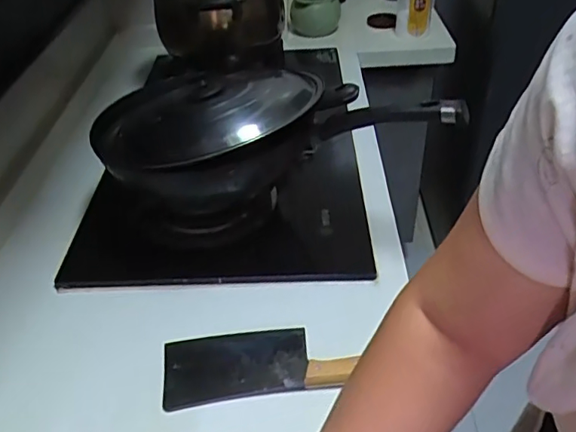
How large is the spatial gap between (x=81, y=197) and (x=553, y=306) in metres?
1.018

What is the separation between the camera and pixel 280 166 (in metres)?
0.720

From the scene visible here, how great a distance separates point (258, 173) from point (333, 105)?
127mm

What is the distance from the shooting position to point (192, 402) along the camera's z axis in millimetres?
607

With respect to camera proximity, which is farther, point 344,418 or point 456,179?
point 456,179

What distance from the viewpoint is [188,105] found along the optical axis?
666 millimetres

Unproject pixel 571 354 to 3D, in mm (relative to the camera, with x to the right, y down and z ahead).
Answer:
(163, 80, 316)

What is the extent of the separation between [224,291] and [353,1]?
3.167 ft

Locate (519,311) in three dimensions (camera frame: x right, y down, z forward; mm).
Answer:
(143, 59, 340)

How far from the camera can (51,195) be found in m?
1.112

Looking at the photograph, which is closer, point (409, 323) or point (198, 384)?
point (409, 323)

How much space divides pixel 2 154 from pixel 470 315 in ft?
3.067

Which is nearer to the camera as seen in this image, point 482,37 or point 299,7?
point 482,37

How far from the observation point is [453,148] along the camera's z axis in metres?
1.338

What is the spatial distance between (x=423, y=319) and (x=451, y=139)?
1.019m

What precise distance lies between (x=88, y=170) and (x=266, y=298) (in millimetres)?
572

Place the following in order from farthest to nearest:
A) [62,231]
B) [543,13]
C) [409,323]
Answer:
[543,13] → [62,231] → [409,323]

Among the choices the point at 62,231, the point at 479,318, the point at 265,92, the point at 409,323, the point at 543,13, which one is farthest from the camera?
the point at 543,13

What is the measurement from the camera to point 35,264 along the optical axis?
1.024 metres

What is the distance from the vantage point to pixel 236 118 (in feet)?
2.090

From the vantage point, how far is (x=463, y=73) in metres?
1.210

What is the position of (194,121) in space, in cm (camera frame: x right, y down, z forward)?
(-10.9, -11.0, 63.9)

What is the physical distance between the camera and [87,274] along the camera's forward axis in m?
0.809
